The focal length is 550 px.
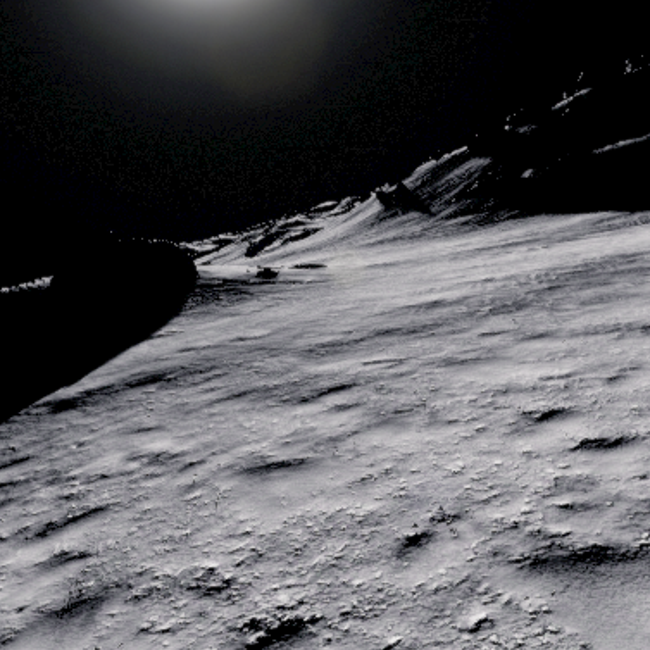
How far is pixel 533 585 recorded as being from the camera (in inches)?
142

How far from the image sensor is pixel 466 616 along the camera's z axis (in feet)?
11.5

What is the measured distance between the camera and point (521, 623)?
10.9ft

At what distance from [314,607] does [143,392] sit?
990 centimetres

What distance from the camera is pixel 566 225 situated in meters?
37.8

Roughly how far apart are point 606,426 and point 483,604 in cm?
300

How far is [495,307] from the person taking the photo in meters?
13.4

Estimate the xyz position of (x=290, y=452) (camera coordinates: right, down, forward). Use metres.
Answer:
(-0.43, 1.70, 7.24)

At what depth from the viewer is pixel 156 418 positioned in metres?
10.7

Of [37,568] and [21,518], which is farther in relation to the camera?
[21,518]

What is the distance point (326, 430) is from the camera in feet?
25.4

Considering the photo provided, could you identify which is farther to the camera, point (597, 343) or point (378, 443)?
point (597, 343)

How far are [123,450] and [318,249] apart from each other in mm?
58928

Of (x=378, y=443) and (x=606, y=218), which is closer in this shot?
(x=378, y=443)

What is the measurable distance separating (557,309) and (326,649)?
1008 cm

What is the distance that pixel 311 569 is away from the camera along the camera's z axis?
4541 millimetres

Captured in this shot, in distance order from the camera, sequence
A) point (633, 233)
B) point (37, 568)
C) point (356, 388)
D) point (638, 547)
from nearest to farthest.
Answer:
point (638, 547)
point (37, 568)
point (356, 388)
point (633, 233)

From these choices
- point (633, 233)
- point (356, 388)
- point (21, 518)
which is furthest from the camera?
point (633, 233)

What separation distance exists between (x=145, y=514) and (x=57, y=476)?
3057 mm

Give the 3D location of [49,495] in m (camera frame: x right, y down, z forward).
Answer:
(-3.86, 2.46, 8.13)

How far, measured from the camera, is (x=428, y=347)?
1101 centimetres

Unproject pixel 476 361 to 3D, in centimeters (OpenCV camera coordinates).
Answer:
(263, 64, 924)

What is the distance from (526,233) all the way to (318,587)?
3803 centimetres
